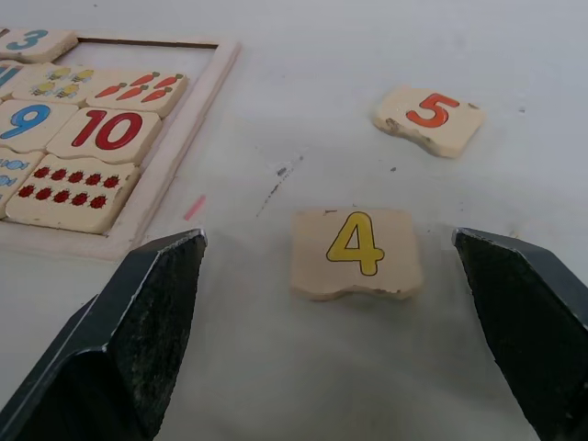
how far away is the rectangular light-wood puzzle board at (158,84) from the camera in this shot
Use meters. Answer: The camera is separated from the rectangular light-wood puzzle board at (158,84) by 0.150 m.
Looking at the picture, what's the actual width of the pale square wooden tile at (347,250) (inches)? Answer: For the pale square wooden tile at (347,250), the width is 1.4 in.
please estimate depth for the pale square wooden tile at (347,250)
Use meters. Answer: Seen from the camera, the pale square wooden tile at (347,250) lies at a depth of 0.101 m.
